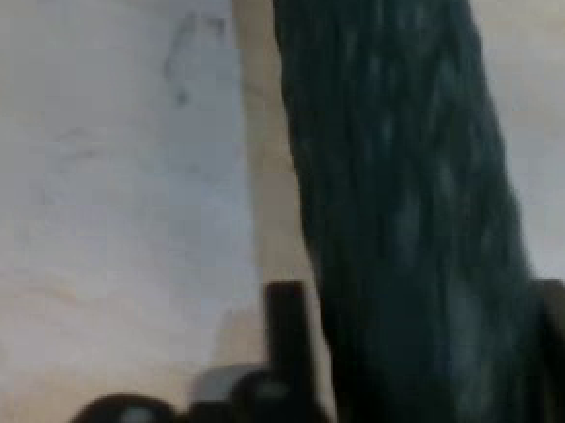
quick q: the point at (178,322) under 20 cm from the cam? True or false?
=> False
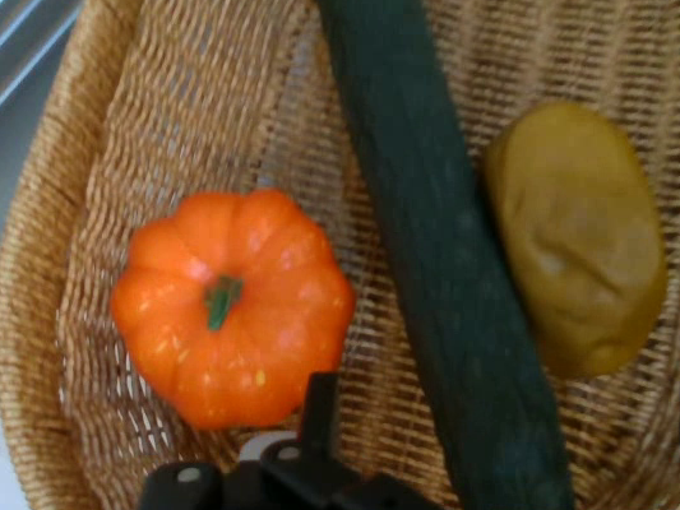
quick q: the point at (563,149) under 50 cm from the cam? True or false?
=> True
